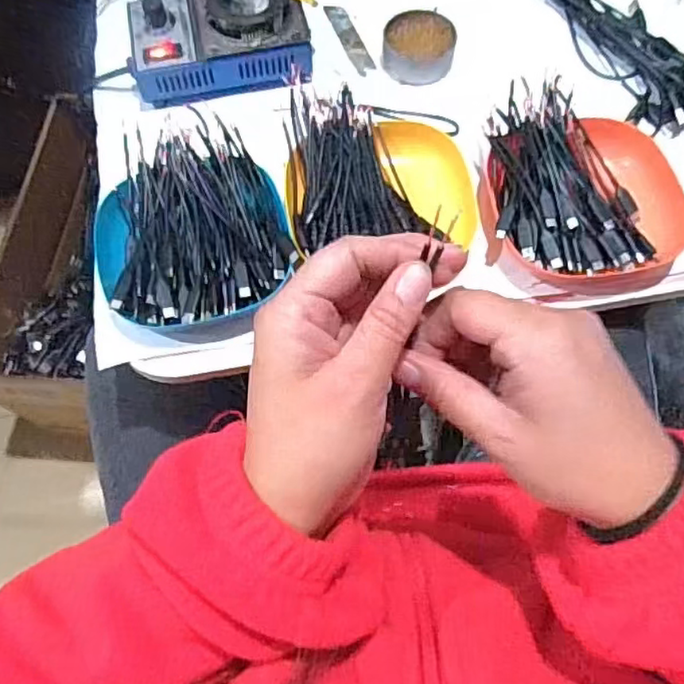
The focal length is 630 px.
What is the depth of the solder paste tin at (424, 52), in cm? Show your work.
Opposite edges: (419, 9), (419, 86)
True span ≈ 6.8 cm
Apparent span = 86 - 9 = 77 px
Depth = focal length · true span / apparent span = 630 · 6.8 / 77 = 55.6 cm
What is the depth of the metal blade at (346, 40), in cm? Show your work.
Opposite edges: (328, 5), (366, 75)
True span ≈ 7.3 cm
Apparent span = √((366 - 328)² + (75 - 5)²) = 80 px
Depth = focal length · true span / apparent span = 630 · 7.3 / 80 = 57.5 cm
